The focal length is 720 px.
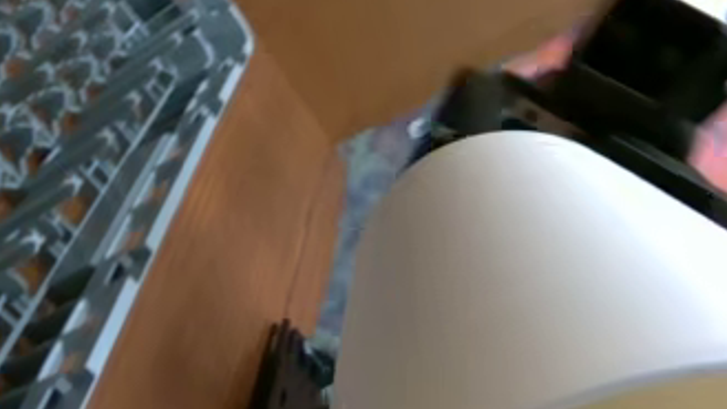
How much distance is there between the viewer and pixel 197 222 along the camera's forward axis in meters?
0.637

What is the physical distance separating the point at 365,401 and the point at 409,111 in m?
0.898

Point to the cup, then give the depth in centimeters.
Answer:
[615, 334], 6.3 centimeters

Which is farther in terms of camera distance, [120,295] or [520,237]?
[120,295]

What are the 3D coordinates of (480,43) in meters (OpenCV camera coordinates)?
(0.145, -0.202, 0.908)

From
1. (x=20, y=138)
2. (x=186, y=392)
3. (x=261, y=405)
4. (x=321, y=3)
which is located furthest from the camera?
(x=321, y=3)

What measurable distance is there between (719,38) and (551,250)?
216mm

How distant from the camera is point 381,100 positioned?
3.131 ft

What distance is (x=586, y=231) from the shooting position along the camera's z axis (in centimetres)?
8.4

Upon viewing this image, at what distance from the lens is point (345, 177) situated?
3.213 ft

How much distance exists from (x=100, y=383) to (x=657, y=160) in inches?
14.56

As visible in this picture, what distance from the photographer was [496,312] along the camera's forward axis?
73mm

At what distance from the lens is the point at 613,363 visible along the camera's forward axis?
60 millimetres

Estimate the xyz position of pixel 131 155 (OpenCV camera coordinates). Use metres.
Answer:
(-0.183, -0.038, 0.557)

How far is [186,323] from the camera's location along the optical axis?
569 mm

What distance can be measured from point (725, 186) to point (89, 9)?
90.1 centimetres

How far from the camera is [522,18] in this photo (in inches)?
34.94

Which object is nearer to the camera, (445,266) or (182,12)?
(445,266)
